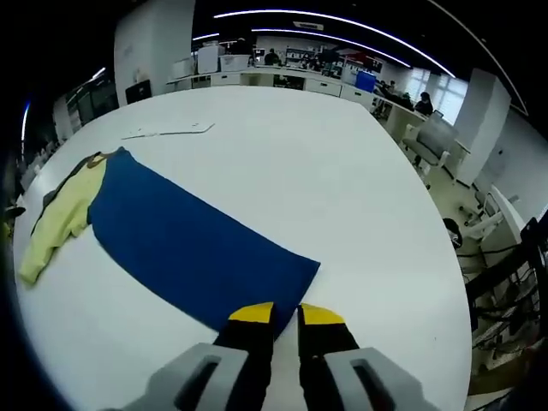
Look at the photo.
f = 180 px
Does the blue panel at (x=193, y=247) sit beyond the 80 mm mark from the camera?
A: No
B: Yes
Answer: B
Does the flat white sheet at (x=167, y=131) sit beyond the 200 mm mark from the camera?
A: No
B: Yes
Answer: B
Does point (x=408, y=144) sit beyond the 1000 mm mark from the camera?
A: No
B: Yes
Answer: B
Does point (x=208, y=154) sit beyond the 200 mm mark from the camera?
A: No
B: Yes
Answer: B
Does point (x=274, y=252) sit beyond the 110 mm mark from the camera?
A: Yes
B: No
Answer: A
